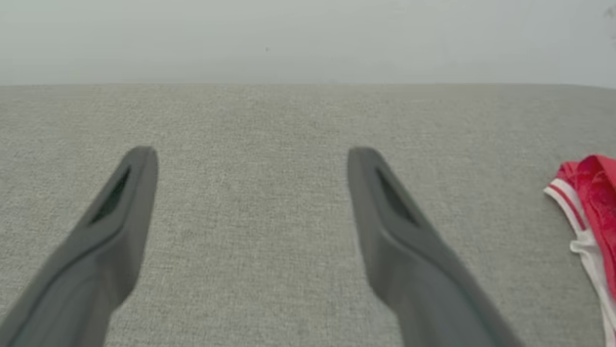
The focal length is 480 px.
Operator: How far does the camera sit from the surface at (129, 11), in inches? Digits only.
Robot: 24.5
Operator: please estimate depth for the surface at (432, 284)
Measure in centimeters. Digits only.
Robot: 8.1
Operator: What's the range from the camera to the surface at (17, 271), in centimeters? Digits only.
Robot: 28.2
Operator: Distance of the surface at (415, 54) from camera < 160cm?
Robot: Yes
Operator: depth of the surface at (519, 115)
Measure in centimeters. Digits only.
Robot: 44.4
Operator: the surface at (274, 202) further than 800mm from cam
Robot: No
